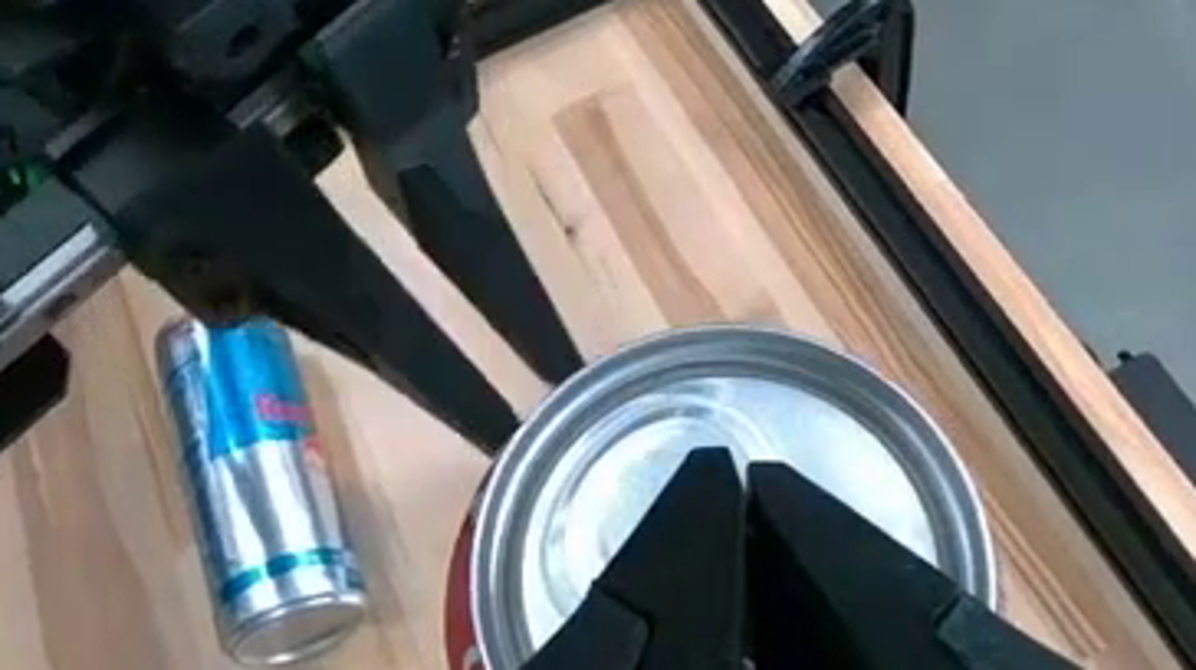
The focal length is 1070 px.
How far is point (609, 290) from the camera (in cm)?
46.5
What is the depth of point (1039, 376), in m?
0.41
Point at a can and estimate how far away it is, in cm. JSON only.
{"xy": [274, 550], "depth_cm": 37.3}
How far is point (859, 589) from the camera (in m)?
0.07
